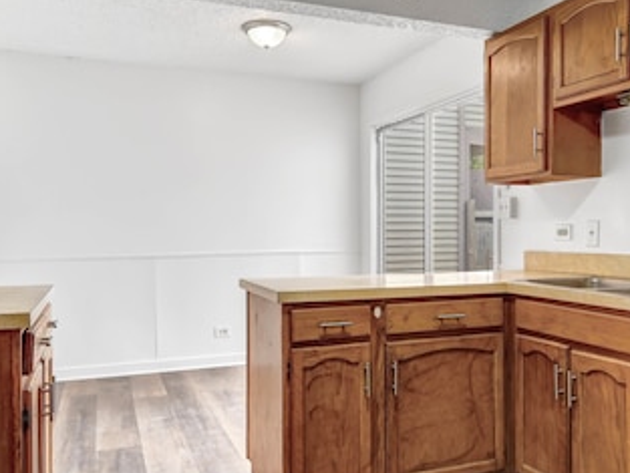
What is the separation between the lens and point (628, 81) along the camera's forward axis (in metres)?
2.38

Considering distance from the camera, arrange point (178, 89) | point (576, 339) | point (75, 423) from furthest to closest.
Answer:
point (178, 89) > point (75, 423) > point (576, 339)

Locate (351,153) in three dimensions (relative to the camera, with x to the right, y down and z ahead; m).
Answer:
(0.34, -0.76, 5.75)

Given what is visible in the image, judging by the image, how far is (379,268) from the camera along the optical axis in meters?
5.49

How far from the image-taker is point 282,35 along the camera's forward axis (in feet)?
13.0

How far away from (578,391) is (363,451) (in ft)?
2.75

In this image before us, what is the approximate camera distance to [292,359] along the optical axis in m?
2.38

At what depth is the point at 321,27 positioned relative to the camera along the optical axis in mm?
4070

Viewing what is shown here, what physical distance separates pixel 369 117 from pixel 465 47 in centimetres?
158

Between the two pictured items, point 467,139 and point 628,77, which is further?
point 467,139

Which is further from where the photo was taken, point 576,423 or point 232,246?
point 232,246

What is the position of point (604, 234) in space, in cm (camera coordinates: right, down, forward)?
(135, -1, 290)

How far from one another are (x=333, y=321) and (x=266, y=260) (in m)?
3.12

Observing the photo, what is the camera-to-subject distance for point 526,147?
9.60ft

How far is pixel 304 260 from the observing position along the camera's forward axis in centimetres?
563

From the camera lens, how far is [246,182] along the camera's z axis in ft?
17.8

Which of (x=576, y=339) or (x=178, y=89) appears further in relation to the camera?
(x=178, y=89)

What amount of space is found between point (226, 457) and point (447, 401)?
1244mm

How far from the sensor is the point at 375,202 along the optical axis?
18.2 feet

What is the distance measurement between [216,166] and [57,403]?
215cm

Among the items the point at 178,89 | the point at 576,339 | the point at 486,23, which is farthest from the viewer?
the point at 178,89

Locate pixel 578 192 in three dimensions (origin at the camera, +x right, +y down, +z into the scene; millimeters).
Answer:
(1295, -220, 3057)

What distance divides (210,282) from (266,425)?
279cm
